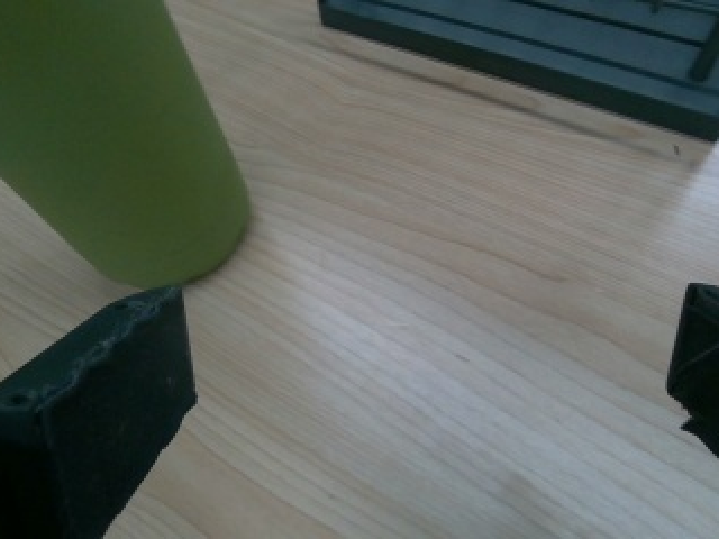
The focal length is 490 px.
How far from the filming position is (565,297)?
0.18 m

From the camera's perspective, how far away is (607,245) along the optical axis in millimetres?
189

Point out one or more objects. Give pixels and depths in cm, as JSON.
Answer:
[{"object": "basket", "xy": [574, 52], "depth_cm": 23.4}, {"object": "bottle", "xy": [70, 124], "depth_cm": 13.6}]

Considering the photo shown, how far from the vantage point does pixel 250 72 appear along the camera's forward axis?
0.29 meters

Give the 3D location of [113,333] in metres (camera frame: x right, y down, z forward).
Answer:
(-0.034, 0.009, 0.070)

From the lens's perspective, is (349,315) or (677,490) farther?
(349,315)

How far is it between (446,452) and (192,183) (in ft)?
0.41

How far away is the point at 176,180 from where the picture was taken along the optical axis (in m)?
0.17

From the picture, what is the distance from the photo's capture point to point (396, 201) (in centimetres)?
21.7

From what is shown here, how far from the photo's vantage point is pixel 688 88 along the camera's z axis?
0.697 ft

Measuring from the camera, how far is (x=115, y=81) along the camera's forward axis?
13.6 centimetres

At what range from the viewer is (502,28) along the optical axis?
0.25 m

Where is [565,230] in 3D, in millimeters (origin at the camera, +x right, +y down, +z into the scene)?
(85, -16, 196)

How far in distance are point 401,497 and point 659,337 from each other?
0.344ft

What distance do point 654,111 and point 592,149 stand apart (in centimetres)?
3.5

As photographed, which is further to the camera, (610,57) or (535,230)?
(610,57)

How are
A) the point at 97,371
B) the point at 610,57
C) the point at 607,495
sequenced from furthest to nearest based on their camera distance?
the point at 610,57 > the point at 607,495 > the point at 97,371

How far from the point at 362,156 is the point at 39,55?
0.455ft
